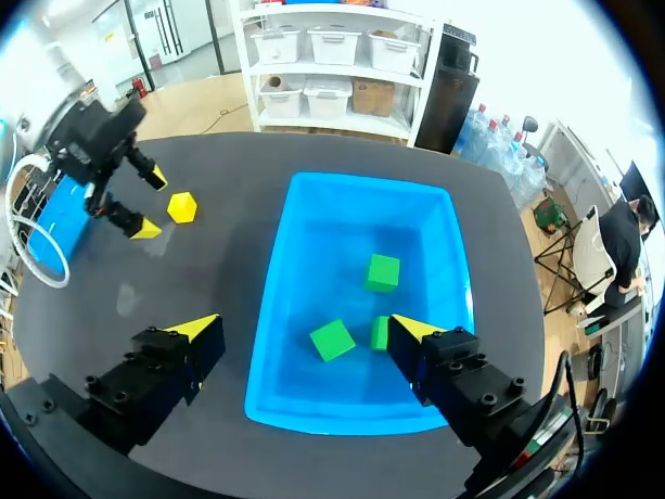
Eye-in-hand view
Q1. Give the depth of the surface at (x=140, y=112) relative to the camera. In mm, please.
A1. 130mm

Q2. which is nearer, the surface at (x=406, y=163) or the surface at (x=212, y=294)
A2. The surface at (x=212, y=294)

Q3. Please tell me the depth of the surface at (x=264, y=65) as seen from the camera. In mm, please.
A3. 1013mm

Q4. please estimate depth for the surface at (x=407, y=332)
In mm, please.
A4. 100mm

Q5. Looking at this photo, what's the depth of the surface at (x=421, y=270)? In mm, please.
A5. 253mm

